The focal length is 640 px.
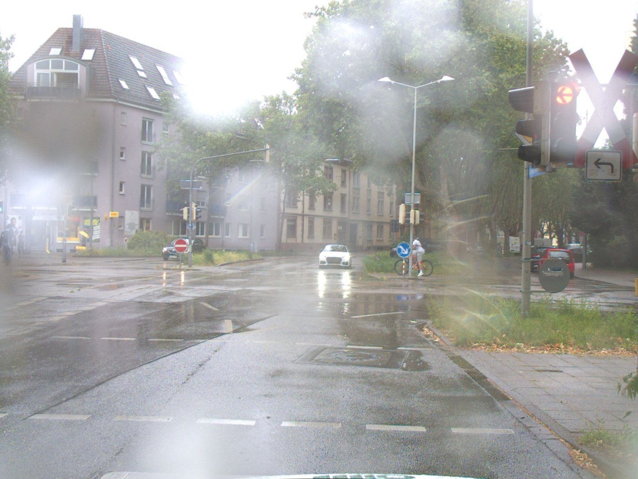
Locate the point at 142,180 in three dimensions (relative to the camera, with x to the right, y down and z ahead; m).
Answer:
(-15.25, -4.87, 55.79)

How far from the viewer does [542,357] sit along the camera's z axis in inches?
337

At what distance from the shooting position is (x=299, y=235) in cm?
7669

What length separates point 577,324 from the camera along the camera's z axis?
1038 cm

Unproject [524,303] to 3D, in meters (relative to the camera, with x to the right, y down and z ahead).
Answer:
(3.70, 1.10, 11.55)

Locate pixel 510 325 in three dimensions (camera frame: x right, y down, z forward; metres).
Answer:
(2.94, 1.27, 9.84)

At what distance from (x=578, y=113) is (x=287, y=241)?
6787cm

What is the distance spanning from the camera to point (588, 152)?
6954 mm

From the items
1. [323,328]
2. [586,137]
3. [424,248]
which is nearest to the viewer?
[586,137]

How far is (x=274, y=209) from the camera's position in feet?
238

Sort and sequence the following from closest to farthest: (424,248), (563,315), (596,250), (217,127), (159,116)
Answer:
(563,315)
(424,248)
(596,250)
(217,127)
(159,116)

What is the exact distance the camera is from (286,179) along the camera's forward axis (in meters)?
64.5

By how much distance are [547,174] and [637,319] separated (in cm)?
424

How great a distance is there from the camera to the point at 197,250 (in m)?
30.1

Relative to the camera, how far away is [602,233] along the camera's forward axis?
135ft

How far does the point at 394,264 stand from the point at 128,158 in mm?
30321

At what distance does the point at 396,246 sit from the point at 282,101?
38.9 metres

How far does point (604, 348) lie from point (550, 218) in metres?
2.98

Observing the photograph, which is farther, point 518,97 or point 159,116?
point 159,116

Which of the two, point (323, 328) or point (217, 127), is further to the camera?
point (217, 127)

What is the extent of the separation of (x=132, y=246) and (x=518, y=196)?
4453 centimetres

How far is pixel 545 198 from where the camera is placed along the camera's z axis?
718cm

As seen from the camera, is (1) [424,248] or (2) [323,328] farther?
(1) [424,248]
